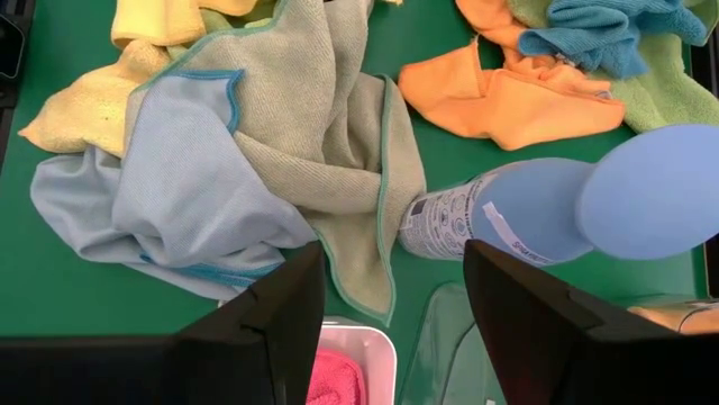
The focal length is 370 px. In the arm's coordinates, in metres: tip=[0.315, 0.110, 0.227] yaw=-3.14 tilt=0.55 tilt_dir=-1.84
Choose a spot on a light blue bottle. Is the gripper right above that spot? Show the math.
Light blue bottle: pixel (507, 214)
Spot straight below the gripper: (327, 264)
Gap right in the image ≈ 0.076 m
Gap up in the image ≈ 0.025 m
Image right, in the arm's axes = (cos(yaw), sin(yaw)) = (cos(-3.14), sin(-3.14)) = (-1.000, -0.002)
Image up, in the arm's axes = (-sin(yaw), cos(yaw)) = (0.002, -1.000)
Move = gap right × image right + gap up × image up = 0.076 × (-1.000, -0.002) + 0.025 × (0.002, -1.000) = (-0.076, -0.025) m
Goal = tip + move = (0.315, 0.110) + (-0.076, -0.025) = (0.239, 0.085) m
Length of the move = √((-0.076)² + (-0.025)²) = 0.080 m
Lined up (within 0.02 m)? 0.080 ≥ 0.02, so no
